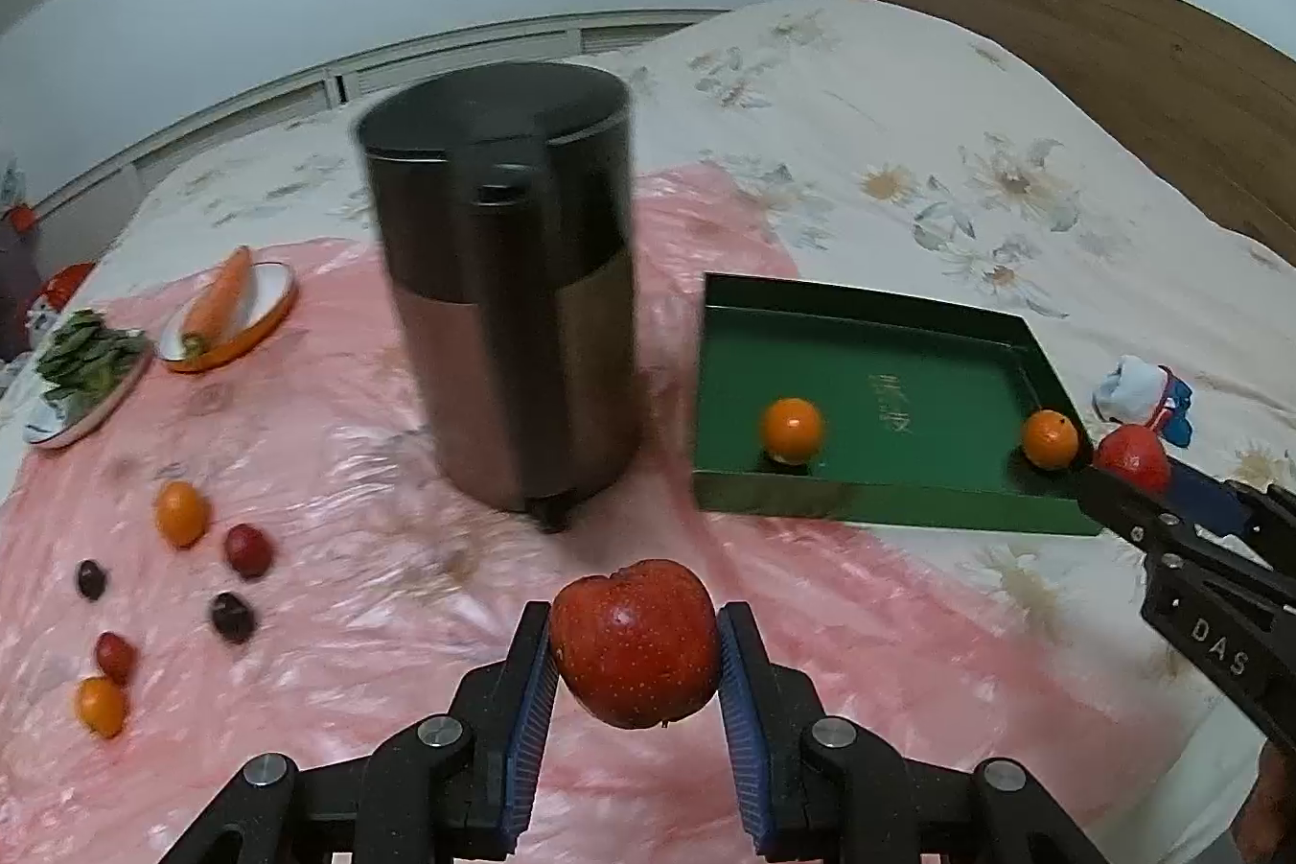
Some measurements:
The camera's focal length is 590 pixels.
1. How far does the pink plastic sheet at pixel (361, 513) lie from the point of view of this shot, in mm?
Around 334 millimeters
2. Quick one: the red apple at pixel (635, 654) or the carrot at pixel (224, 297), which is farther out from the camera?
The carrot
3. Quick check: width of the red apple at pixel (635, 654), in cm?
Around 3.0 centimeters
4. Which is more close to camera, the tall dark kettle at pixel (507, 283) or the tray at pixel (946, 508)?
The tall dark kettle
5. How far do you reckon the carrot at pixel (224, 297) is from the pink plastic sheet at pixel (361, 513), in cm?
Around 34.6 centimeters
